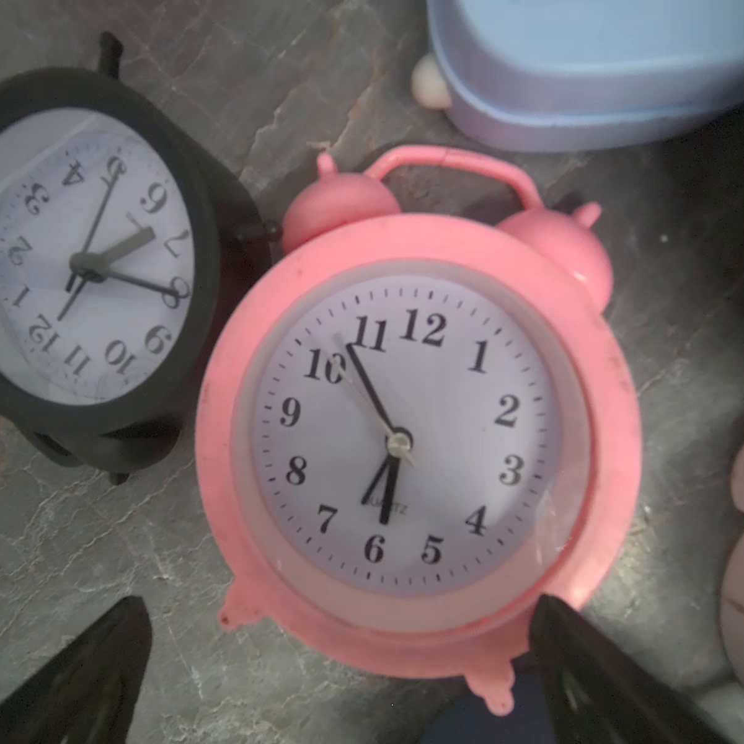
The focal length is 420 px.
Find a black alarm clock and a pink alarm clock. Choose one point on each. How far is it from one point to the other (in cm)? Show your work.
Black alarm clock: pixel (92, 236), depth ≈ 10.9 cm
Pink alarm clock: pixel (418, 411), depth ≈ 10.1 cm
Gap in the image plane ≈ 9.4 cm
Depth gap = 10.9 - 10.1 = 0.8 cm
Straight-line distance = sqrt(gap in the image plane^2 + depth gap^2) = sqrt(9.4^2 + 0.8^2) = 9.4 cm
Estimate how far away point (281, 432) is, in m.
0.10
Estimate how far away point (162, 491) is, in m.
0.15
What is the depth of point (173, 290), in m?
0.11
